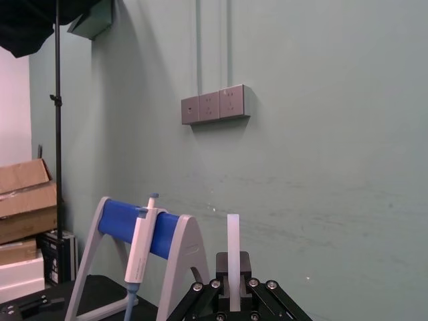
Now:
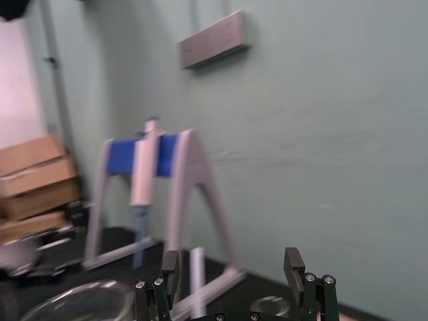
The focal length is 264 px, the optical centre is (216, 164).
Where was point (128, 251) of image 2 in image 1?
[111, 310]
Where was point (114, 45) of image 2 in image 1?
[118, 87]
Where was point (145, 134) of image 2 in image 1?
[144, 211]
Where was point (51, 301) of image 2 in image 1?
out of view
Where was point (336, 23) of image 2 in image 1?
[329, 113]
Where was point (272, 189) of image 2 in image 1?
[258, 253]
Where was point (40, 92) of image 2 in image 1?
[36, 113]
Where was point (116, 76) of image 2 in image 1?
[117, 115]
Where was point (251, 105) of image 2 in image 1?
[246, 170]
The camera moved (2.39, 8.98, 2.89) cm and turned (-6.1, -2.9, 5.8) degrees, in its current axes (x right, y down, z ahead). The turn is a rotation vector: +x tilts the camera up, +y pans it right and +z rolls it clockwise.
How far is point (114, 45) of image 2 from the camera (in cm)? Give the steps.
Match in image 1: (118, 87)
Lens distortion: small
Without the rotation = (118, 87) rotated by (6.1, 2.9, -5.8) degrees = (121, 67)
Shift in y = 67 - 45 = 22 px
Pixels from centre = 67 - 164 = -97 px
Depth = (focal length · move down - pixels from centre · move ahead) / shift = (264 · 8.98 - (-97) · 2.89) / 22 = (2370.72 - (-280.33)) / 22 = 2651.05 / 22 = 120.5 cm
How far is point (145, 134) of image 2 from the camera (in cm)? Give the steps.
Match in image 1: (144, 211)
Lens distortion: small
Without the rotation = (144, 211) rotated by (6.1, 2.9, -5.8) degrees = (163, 188)
Shift in y = 188 - 134 = 54 px
Pixels from centre = 188 - 164 = 24 px
Depth = (focal length · move down - pixels from centre · move ahead) / shift = (264 · 8.98 - 24 · 2.89) / 54 = (2370.72 - 69.36) / 54 = 2301.36 / 54 = 42.6 cm
